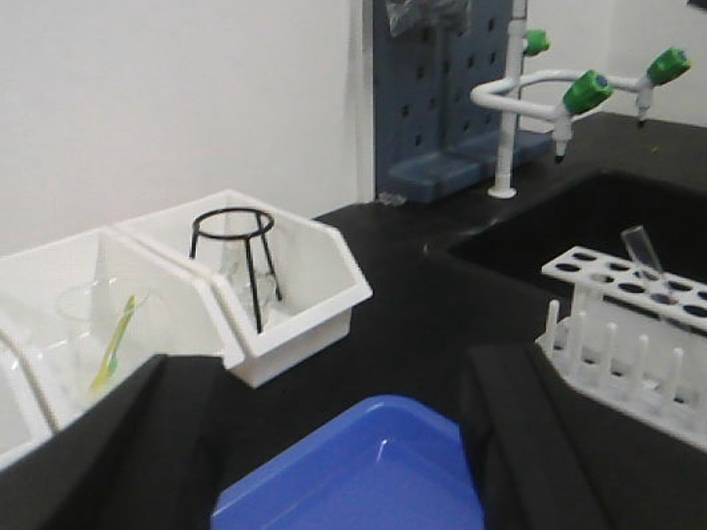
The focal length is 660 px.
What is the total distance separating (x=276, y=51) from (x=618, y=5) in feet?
3.391

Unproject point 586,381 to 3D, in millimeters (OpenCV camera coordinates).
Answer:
(214, 107, 616)

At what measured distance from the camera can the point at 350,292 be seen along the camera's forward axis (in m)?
0.658

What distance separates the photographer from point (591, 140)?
4.516ft

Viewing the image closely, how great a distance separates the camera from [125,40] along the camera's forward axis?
70.2 centimetres

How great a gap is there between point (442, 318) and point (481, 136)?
0.582 metres

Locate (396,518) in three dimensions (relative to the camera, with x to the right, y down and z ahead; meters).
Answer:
(0.031, 0.182, 0.489)

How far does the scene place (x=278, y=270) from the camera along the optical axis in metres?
0.747

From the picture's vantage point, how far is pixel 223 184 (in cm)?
85.8

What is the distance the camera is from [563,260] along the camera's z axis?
25.76 inches

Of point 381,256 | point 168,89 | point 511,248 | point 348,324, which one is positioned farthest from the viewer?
point 511,248

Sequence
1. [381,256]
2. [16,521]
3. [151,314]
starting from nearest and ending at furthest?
[16,521]
[151,314]
[381,256]

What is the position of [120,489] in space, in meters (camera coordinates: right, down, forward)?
(-0.031, 0.029, 0.089)

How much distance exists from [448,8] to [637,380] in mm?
603

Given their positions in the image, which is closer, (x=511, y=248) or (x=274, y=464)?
(x=274, y=464)

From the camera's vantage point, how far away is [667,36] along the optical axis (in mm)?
1475

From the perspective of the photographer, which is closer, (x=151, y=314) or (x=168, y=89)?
(x=151, y=314)

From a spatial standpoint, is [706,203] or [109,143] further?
[706,203]

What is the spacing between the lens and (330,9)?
896 mm

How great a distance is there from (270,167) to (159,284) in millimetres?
343

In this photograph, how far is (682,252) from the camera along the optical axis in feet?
3.742

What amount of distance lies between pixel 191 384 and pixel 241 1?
2.521ft

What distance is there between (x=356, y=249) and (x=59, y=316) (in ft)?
1.257
